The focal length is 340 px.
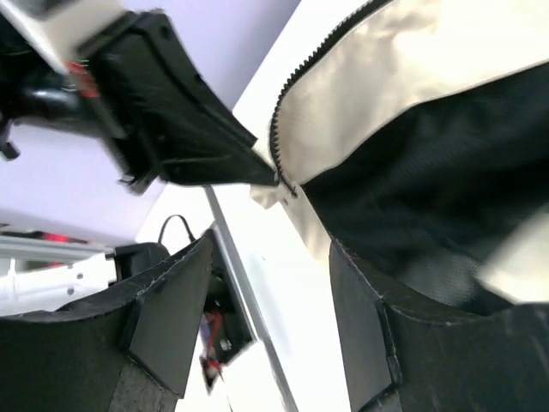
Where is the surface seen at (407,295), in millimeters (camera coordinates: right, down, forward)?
(32, 23, 85)

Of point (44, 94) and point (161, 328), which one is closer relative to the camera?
point (161, 328)

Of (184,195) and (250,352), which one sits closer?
(250,352)

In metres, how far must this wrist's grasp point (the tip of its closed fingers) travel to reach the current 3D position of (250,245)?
0.32

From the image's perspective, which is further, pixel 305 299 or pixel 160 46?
pixel 305 299

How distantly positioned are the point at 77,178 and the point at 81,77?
54.7 centimetres

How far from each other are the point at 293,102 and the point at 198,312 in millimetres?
134

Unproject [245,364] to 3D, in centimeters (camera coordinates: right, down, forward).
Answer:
(-4.5, 20.1, 41.8)

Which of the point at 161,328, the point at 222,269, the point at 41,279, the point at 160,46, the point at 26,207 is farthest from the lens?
the point at 26,207

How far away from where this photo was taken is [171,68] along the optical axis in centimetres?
19.5

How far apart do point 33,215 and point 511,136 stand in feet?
2.56

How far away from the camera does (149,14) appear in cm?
19.0

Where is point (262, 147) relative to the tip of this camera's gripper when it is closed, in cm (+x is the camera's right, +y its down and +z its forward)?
(-0.7, -5.6, 7.2)

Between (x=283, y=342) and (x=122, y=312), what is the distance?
346mm

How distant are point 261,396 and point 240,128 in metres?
0.32

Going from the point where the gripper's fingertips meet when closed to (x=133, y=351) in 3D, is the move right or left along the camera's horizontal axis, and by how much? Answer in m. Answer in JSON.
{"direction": "left", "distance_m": 0.026}

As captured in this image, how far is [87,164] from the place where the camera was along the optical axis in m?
0.62

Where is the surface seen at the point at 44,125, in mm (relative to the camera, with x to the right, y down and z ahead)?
(-167, -55, 234)

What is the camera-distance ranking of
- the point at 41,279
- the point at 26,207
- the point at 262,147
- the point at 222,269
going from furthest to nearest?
the point at 26,207, the point at 222,269, the point at 41,279, the point at 262,147

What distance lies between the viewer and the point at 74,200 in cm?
66.4

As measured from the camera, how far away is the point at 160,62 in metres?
0.19

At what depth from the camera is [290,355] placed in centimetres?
37.3

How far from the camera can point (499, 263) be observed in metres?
0.21

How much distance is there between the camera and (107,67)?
172 millimetres

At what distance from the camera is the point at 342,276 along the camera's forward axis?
0.379 ft

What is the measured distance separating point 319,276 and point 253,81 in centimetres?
35.1

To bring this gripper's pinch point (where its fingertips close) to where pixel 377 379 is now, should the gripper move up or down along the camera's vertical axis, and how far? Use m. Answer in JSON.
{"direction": "down", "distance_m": 0.020}
